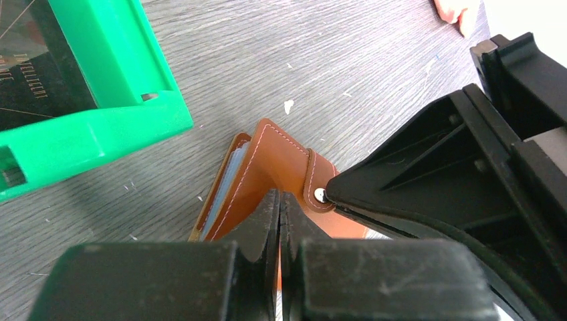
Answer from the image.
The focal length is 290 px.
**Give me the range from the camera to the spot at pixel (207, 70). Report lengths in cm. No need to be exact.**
15 cm

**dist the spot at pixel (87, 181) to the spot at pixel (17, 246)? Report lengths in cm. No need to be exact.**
3 cm

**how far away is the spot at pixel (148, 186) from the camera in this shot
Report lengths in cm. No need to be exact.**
13 cm

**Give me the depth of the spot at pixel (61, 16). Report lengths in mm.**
96 mm

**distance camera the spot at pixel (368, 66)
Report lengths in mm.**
253 mm

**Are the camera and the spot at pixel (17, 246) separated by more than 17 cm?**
no

